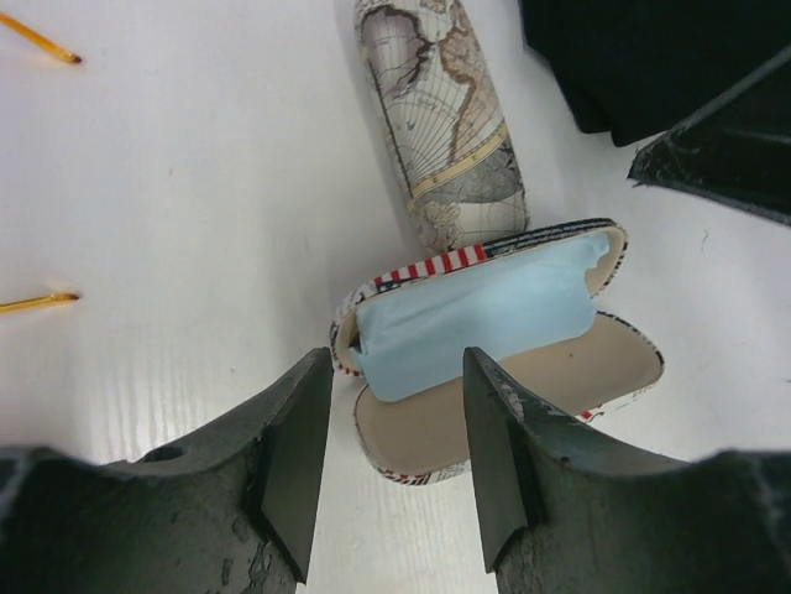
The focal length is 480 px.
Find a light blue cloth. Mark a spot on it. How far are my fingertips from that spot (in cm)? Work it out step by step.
Where the fingertips would meet: pixel (395, 358), depth ≈ 14.9 cm
Light blue cloth: pixel (514, 303), depth ≈ 25.3 cm
Ahead = object depth − fingertip depth = 25.3 − 14.9 = 10.4 cm
Right of the fingertips ≈ 6.1 cm
Down from the fingertips ≈ -1.5 cm
Distance = √(ahead² + right² + down²) = √(10.4² + 6.1² + (-1.5)²) = 12.1 cm
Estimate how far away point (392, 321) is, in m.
0.227
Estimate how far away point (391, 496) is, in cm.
23.9
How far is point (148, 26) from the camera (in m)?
0.236
